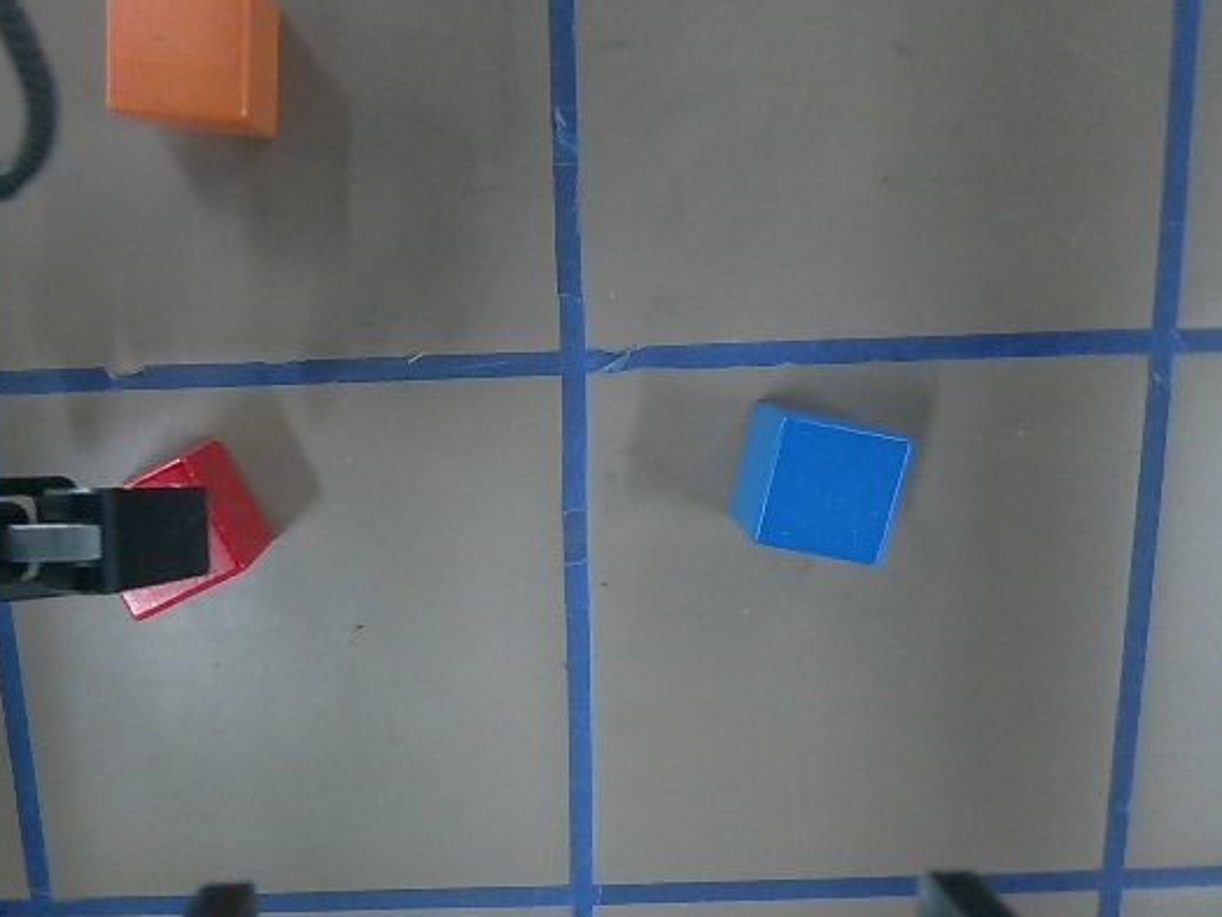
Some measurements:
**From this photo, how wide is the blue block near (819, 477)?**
About 2.4 inches.

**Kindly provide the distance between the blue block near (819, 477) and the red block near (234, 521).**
About 8.7 inches.

